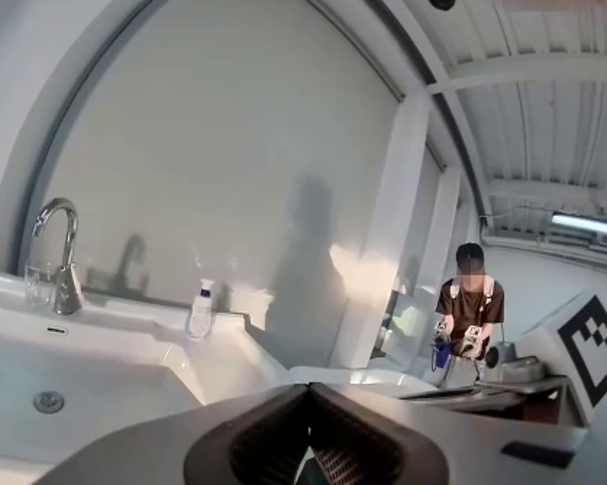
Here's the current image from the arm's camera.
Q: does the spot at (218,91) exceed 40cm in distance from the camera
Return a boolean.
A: True
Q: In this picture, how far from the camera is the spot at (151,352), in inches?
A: Roughly 16.2in from the viewpoint.
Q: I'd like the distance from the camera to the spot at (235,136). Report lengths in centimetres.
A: It's 79.4cm away.
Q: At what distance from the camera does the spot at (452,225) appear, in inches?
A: It's 75.5in away.
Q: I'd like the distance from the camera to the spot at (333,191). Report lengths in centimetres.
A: Depth: 114.4cm.
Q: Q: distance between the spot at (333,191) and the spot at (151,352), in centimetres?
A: It comes to 103.5cm.
